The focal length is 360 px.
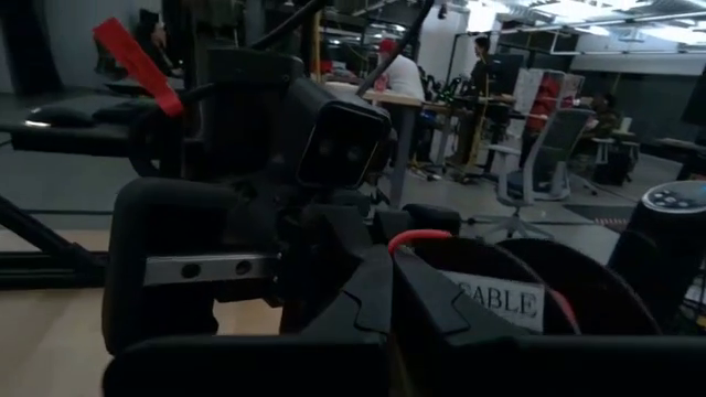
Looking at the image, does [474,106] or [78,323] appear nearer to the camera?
[78,323]

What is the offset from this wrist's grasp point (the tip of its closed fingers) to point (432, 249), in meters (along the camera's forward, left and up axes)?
(0.006, -0.014, 0.003)

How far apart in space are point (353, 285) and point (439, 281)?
0.061 feet

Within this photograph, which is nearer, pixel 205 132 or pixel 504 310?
pixel 504 310

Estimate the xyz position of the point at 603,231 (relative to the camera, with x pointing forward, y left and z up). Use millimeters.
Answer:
(3273, -2283, -284)

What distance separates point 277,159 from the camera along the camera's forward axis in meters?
0.198

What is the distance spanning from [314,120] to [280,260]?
6.7cm

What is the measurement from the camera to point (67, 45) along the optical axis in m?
4.467

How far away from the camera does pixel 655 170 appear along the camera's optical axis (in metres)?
4.586

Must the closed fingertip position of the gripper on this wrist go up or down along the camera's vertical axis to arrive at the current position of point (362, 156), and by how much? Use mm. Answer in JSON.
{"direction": "up", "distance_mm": 42}

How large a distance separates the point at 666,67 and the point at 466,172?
2972 mm

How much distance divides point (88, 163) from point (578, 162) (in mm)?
5259

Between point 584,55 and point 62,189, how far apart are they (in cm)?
638.0

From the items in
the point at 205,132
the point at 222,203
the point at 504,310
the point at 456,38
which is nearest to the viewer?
the point at 504,310

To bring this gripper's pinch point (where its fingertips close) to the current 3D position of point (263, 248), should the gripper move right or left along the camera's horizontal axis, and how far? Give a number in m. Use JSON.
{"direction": "left", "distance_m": 0.050}

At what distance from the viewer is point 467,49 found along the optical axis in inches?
199.04

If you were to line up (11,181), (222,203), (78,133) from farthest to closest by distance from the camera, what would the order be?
(11,181)
(78,133)
(222,203)

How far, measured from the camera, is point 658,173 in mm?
4528

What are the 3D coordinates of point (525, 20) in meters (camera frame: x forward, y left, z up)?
(5.202, -2.481, 2.635)

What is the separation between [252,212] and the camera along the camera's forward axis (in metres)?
0.187

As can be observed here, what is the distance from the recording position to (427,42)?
5014 mm

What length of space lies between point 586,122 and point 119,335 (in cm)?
295.0

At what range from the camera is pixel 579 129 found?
8.110ft

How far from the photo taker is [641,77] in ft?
15.039

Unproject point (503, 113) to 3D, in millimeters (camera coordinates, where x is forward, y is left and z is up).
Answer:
(3935, -1624, 961)

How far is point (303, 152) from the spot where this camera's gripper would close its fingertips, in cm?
8.4

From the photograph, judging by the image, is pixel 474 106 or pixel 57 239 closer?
pixel 57 239
